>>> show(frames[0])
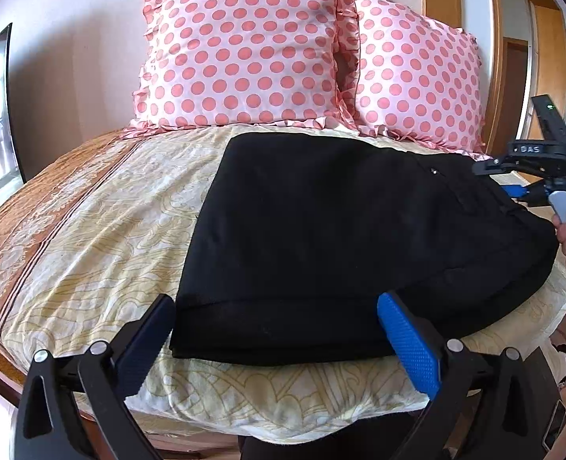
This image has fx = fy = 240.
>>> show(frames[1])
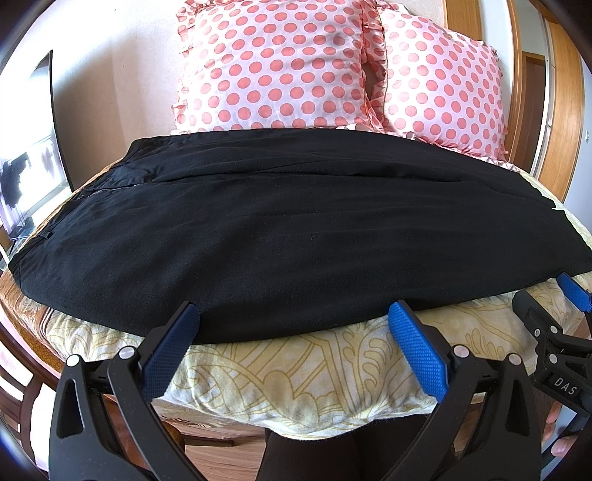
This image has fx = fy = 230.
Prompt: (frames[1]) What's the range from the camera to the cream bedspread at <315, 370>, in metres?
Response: 0.089

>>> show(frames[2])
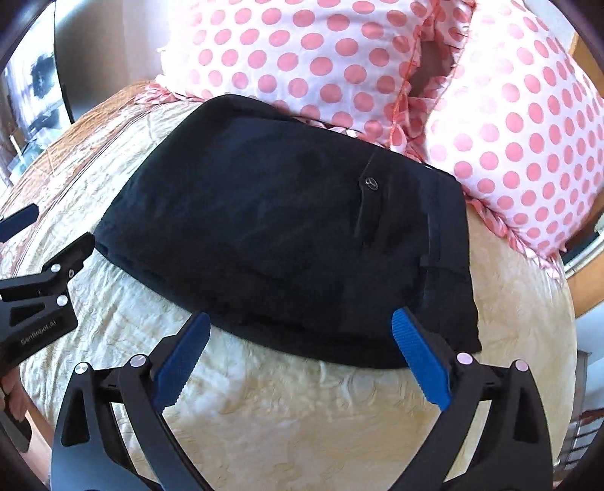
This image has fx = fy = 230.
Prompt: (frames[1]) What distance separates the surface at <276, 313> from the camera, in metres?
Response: 0.109

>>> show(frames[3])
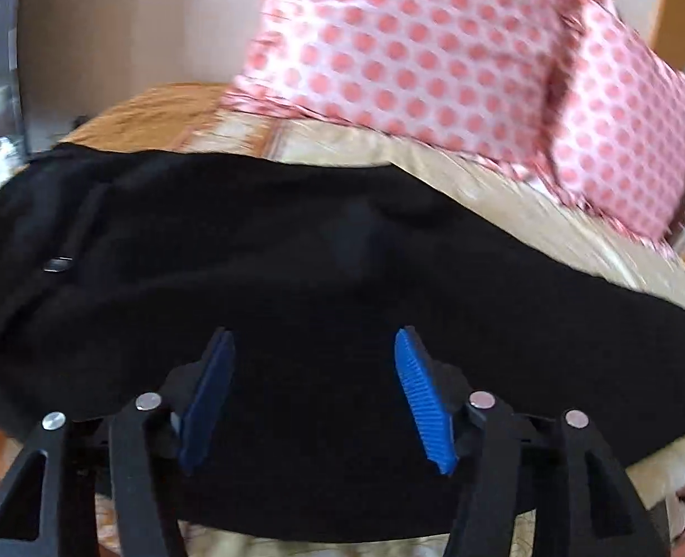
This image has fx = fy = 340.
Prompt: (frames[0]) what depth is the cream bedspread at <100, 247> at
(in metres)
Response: 0.135

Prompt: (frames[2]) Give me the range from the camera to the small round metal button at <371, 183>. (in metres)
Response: 0.203

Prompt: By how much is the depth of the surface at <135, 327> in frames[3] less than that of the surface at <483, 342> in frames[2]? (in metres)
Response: 0.035

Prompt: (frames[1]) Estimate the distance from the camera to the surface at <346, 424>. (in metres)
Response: 0.081

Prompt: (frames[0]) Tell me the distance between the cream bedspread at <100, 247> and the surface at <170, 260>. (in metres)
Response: 0.060

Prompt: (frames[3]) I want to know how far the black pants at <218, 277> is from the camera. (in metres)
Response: 0.171

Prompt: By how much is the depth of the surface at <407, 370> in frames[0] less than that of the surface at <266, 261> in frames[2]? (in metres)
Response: 0.089

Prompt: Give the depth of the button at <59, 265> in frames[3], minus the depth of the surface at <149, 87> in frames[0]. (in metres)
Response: -0.268

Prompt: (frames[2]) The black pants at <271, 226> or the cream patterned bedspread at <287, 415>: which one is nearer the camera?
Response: cream patterned bedspread

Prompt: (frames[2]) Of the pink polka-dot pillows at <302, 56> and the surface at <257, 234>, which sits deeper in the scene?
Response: pink polka-dot pillows at <302, 56>

